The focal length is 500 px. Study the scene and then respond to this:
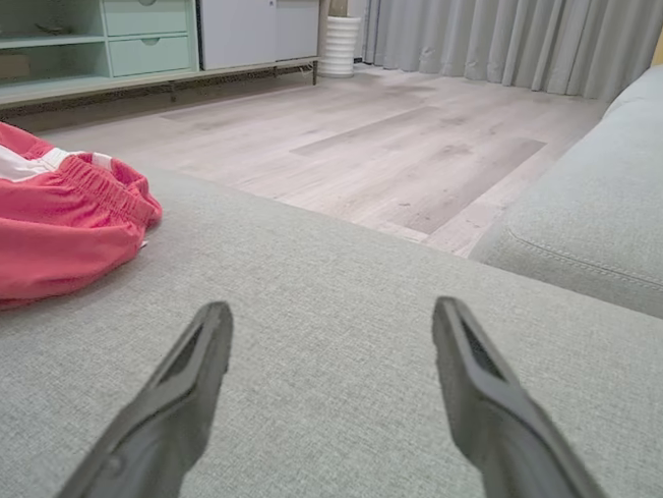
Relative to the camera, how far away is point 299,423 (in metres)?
0.228

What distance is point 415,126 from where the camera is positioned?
234.2cm

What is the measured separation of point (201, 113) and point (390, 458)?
232.0 cm

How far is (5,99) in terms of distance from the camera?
1.714m

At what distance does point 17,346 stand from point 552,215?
1.740ft

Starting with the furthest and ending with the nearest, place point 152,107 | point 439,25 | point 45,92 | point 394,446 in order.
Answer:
point 439,25
point 152,107
point 45,92
point 394,446

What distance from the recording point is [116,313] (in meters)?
0.298

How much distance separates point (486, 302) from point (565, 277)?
220 millimetres

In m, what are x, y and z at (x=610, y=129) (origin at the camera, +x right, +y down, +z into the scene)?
(0.528, -0.225, 0.959)

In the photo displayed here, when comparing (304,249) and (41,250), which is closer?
(41,250)

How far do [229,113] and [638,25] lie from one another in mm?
2492

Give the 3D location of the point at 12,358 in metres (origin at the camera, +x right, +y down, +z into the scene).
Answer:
(-0.172, 0.059, 0.262)

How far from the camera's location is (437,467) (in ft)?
0.686

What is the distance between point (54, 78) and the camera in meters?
1.987

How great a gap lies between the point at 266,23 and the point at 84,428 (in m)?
2.701

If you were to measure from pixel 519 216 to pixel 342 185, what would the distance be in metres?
1.054

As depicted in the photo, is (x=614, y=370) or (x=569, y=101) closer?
(x=614, y=370)

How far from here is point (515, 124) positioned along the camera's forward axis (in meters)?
2.486

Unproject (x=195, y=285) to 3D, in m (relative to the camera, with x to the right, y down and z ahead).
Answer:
(-0.090, 0.024, 0.329)

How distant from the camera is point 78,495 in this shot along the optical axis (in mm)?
63

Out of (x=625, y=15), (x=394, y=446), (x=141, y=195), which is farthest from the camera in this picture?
(x=625, y=15)

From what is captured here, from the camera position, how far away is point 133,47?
2064mm

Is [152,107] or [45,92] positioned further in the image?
[152,107]
